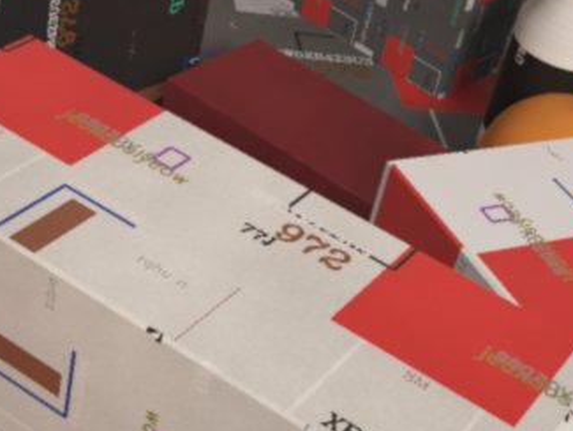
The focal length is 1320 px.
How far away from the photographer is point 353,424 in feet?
0.734

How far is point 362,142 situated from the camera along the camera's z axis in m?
0.625

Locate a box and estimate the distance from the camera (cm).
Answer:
(295, 122), 62.7 cm

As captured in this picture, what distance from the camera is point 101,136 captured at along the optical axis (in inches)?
10.89

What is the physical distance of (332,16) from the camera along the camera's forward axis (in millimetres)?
763

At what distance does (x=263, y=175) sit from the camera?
27.7cm

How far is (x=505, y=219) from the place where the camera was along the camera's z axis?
310mm
